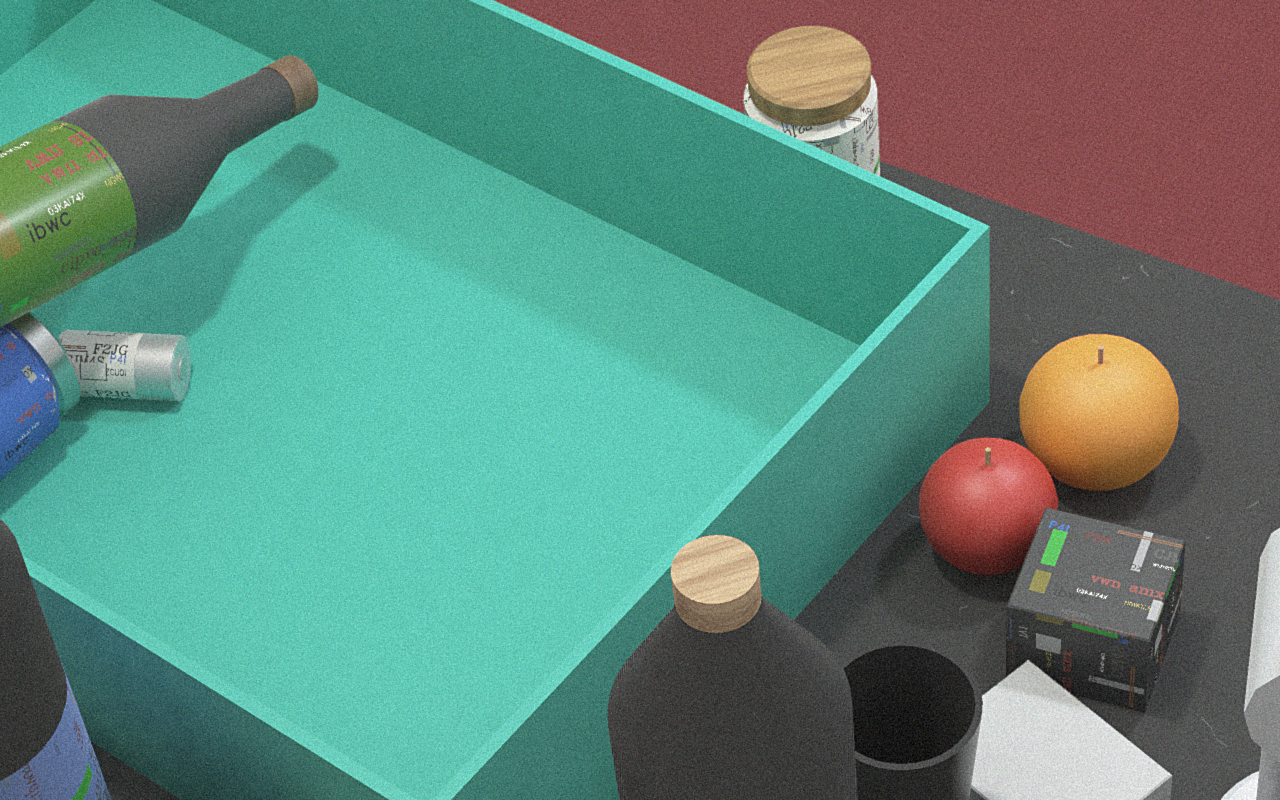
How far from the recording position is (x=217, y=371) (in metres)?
1.561

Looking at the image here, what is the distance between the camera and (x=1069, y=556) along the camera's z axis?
4.498 ft

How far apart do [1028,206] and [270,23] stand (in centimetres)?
137.0

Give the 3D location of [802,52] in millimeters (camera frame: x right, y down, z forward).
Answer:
(79, -168, 1493)

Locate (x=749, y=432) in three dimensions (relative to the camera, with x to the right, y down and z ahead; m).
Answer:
(0.053, 0.016, 1.503)

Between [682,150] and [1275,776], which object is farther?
[682,150]

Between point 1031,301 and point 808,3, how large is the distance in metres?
1.654

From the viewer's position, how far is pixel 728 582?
3.430 ft

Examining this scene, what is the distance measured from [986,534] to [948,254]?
0.129 m

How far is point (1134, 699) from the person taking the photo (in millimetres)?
1370

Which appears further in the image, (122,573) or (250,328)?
(250,328)

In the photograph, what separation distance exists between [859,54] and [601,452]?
0.229 meters

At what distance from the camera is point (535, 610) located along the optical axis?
1.440 meters

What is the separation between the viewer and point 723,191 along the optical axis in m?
1.525

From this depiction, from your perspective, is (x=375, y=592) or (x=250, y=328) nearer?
(x=375, y=592)

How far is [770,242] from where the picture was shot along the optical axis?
1.527 meters

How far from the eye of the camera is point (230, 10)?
5.626 ft
